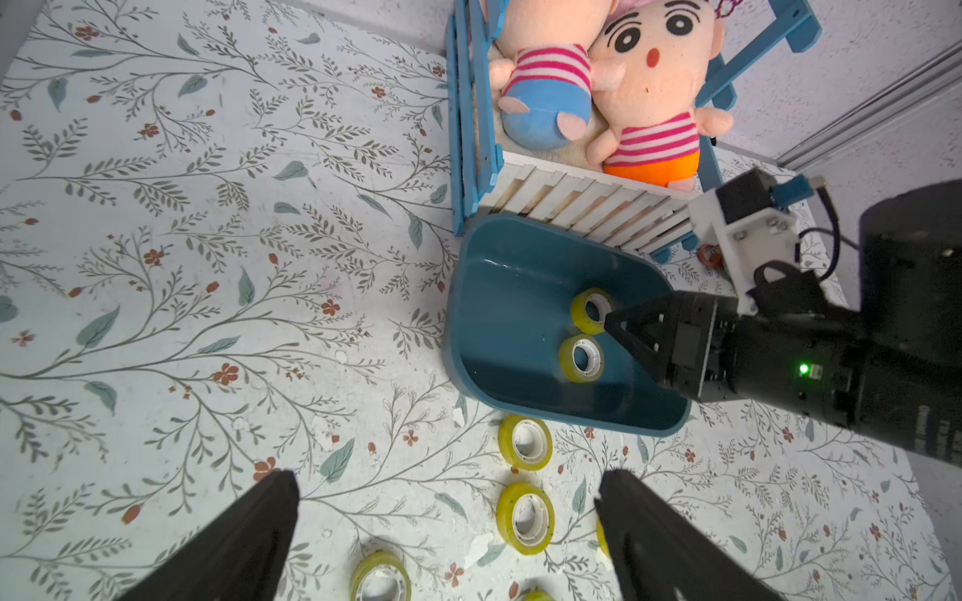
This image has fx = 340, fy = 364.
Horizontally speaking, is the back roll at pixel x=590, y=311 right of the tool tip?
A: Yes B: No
A

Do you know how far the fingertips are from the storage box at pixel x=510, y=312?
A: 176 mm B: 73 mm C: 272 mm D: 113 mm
C

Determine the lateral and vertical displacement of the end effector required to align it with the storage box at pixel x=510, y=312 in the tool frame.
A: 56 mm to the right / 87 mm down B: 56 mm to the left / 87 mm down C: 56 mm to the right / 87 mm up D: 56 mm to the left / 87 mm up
A

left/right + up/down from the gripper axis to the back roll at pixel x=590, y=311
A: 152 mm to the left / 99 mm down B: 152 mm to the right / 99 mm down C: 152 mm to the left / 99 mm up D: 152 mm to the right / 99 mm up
B

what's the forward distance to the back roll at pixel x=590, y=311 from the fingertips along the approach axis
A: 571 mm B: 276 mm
B

